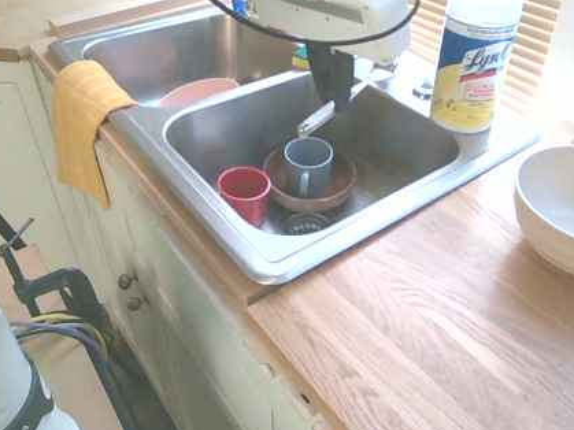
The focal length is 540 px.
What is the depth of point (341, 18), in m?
0.533
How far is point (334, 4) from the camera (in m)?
0.533
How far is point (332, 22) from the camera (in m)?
0.547
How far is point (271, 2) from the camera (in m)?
0.603
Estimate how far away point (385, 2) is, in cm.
48.5
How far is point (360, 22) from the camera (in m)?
0.516
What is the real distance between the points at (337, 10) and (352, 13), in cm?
2.0
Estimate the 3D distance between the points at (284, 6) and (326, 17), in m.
0.065
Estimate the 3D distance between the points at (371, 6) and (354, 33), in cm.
5.1
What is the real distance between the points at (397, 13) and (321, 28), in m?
0.095
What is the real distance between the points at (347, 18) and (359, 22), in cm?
1.6
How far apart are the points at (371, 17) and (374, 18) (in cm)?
0.5
